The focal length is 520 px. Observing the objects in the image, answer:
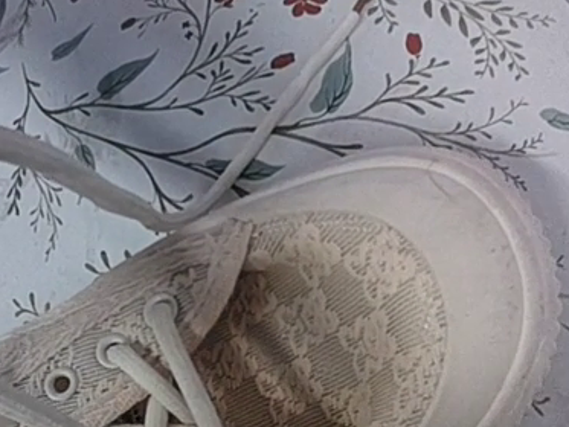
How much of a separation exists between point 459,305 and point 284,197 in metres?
0.047

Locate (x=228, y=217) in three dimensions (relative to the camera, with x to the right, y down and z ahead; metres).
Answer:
(-0.014, 0.001, 0.128)

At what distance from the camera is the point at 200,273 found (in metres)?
0.120

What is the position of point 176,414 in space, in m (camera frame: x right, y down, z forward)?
(-0.024, 0.046, 0.110)

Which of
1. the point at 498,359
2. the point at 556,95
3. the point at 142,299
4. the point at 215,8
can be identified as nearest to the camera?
the point at 498,359

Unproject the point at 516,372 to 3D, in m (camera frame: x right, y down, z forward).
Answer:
(0.049, 0.032, 0.097)

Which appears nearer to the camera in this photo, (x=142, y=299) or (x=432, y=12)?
(x=142, y=299)

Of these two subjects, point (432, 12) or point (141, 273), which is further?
point (432, 12)

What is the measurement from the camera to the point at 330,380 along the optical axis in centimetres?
12.1

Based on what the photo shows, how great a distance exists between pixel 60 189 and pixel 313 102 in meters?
0.111

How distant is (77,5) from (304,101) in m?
0.143

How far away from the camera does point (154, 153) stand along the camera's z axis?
0.196m

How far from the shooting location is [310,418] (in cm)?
12.1

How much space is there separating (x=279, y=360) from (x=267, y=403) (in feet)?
0.037

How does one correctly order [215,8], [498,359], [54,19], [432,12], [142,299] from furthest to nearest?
[54,19], [215,8], [432,12], [142,299], [498,359]

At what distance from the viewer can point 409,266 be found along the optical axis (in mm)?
107

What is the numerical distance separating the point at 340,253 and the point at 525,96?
95mm

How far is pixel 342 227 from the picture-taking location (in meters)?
0.115

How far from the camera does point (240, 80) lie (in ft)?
0.637

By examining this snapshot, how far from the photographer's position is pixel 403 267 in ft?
0.354

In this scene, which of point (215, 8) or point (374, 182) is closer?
point (374, 182)

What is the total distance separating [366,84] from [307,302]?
0.088 metres

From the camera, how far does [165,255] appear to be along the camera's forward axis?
0.125 metres
